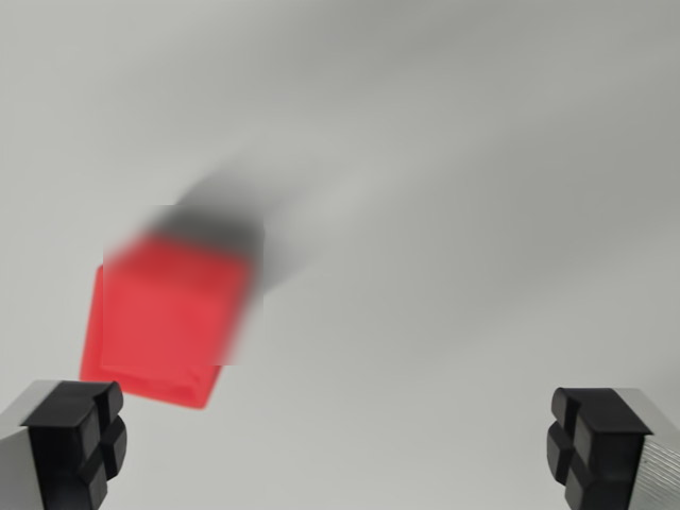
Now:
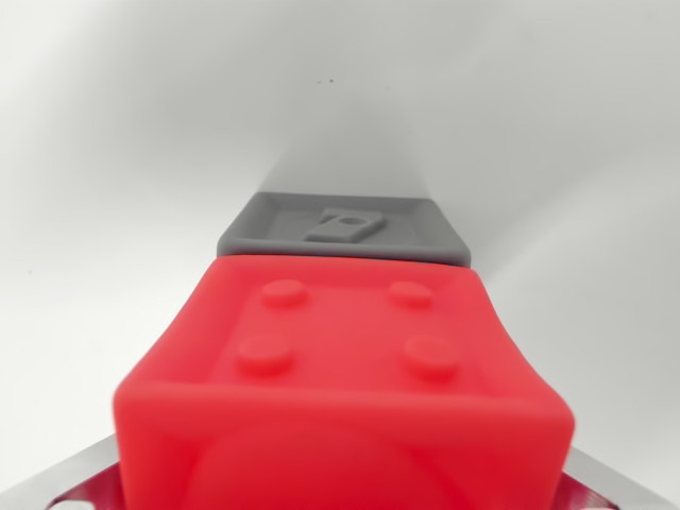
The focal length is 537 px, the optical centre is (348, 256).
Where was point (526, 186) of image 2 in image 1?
[308, 232]
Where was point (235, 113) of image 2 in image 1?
[168, 167]
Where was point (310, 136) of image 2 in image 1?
[204, 186]
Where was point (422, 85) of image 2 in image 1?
[263, 174]
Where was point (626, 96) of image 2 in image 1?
[359, 200]
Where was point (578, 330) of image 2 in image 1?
[328, 311]
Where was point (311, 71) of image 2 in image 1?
[209, 156]
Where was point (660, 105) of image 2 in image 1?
[374, 207]
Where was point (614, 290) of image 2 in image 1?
[347, 293]
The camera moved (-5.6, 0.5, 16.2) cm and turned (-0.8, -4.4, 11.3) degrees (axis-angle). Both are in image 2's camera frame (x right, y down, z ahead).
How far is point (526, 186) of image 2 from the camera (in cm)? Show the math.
Match in image 1: (308, 232)
Lens distortion: small
Without the rotation = (308, 232) rotated by (0.8, 4.4, -11.3) degrees = (344, 229)
Shift in x = 344 - 526 = -182 px
Pixels from centre = 344 - 348 = -4 px
Depth = (focal length · move right - pixels from centre · move ahead) / shift = (537 · (-5.6) - (-4) · 16.2) / (-182) = (-3007.2 - (-64.8)) / (-182) = -2942.4 / (-182) = 16.2 cm
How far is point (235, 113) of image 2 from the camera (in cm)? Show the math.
Match in image 1: (168, 167)
Lens distortion: small
Without the rotation = (168, 167) rotated by (0.8, 4.4, -11.3) degrees = (198, 194)
Shift in y = 194 - 113 = 81 px
Pixels from centre = 194 - 256 = -62 px
Depth = (focal length · move down - pixels from centre · move ahead) / shift = (537 · 0.5 - (-62) · 16.2) / 81 = (268.5 - (-1004.4)) / 81 = 1272.9 / 81 = 15.7 cm
